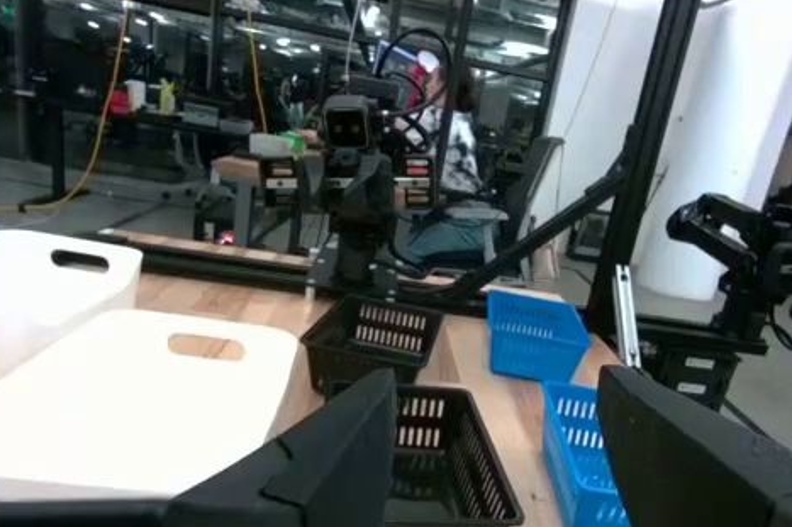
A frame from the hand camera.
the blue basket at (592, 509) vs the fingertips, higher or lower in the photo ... Lower
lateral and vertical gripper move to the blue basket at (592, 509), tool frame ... Right 3 inches; down 7 inches
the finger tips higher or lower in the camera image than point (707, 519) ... Higher
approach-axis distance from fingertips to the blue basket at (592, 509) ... 7 inches
